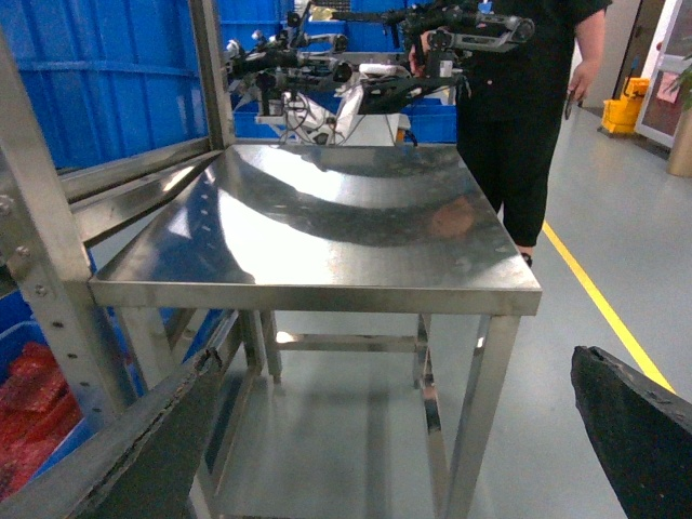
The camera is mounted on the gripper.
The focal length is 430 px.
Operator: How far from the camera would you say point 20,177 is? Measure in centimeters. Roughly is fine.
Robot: 43 centimeters
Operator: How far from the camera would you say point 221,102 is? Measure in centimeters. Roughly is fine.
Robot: 101 centimeters
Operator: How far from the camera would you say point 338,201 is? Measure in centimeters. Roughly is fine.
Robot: 76 centimeters
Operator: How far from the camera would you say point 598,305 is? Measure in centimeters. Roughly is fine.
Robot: 184 centimeters
